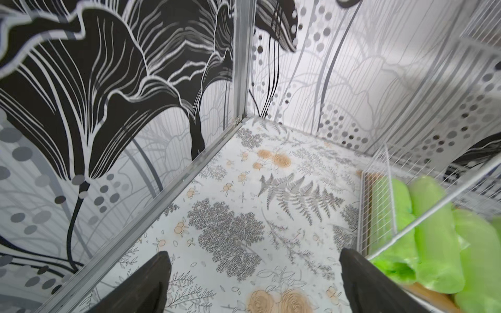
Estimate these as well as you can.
I need the approach-axis distance from the fingertips to the outer green roll @ (439, 272). In cm, please. Number only.
6.0

What's the left-right and up-down distance between where the gripper is pointing and the outer green roll @ (439, 272), in cm?
21.1 right / 11.1 down

